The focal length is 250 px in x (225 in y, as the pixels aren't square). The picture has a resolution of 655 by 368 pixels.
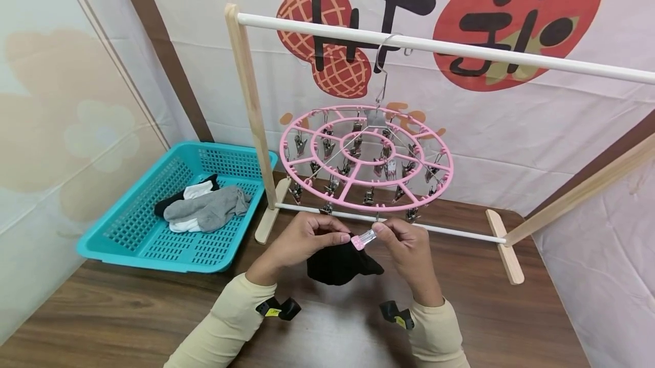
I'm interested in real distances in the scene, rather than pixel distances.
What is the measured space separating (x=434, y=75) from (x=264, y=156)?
0.367 meters

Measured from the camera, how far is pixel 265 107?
553 mm

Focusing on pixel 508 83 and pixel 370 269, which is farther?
pixel 508 83

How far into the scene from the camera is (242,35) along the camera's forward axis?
307 mm

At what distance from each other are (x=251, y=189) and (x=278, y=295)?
297 millimetres

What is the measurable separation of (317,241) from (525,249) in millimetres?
586

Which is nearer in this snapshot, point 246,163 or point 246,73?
point 246,73

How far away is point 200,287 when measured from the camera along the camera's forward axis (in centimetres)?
48.3

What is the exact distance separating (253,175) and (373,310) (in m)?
0.480

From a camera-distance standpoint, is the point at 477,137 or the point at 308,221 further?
the point at 477,137

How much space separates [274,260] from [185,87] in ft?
1.630

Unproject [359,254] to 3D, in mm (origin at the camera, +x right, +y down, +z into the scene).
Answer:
(28, 112, 349)

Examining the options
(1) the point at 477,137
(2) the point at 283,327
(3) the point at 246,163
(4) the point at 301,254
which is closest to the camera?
(4) the point at 301,254

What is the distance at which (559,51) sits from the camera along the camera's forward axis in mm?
413

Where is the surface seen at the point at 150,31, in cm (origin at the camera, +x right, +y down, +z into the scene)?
(-35.0, -31.1, 45.4)

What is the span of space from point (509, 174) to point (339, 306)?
1.762 ft

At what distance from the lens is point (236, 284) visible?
0.329 meters

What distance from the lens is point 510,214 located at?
68.6 cm

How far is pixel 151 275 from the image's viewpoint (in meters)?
0.500

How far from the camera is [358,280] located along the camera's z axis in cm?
52.8

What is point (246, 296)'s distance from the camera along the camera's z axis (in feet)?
1.056

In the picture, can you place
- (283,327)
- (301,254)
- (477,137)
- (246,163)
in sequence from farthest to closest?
1. (246,163)
2. (477,137)
3. (283,327)
4. (301,254)

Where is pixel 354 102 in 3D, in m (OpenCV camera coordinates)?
(0.031, -0.189, 0.517)
